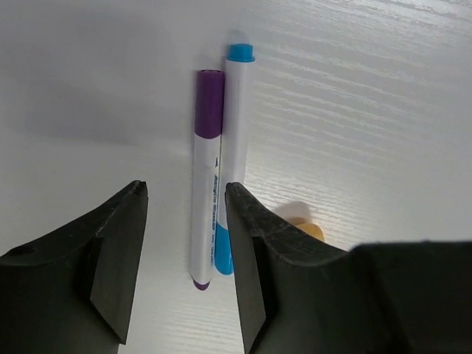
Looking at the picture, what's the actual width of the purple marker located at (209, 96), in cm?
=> 1.3 centimetres.
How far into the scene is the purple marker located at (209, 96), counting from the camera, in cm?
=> 15.1 centimetres.
